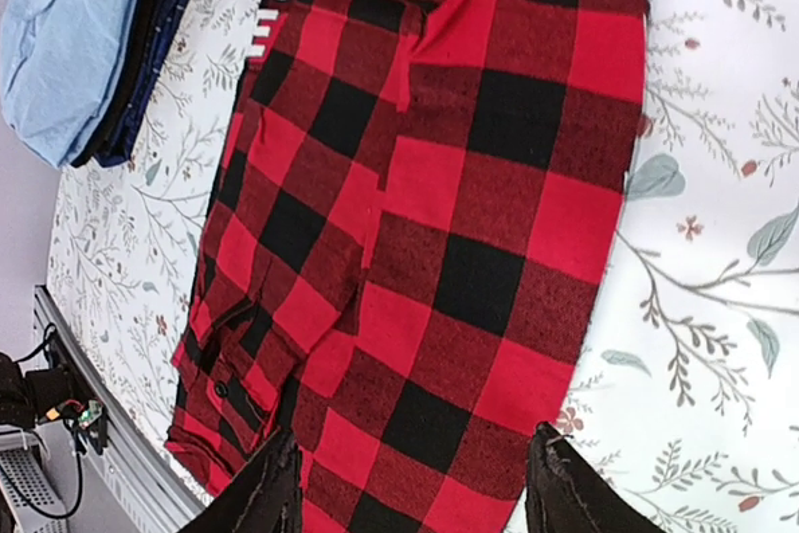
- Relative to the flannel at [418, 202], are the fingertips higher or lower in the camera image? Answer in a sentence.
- In the camera image, the fingertips appear lower than the flannel at [418, 202].
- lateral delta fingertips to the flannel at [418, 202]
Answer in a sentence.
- Measured sideways from the fingers, the position of the flannel at [418, 202] is 0.5cm right.
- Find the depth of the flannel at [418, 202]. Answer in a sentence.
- From the viewpoint of this photo, the flannel at [418, 202] is 21.7cm away.
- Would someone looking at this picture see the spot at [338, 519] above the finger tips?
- No.
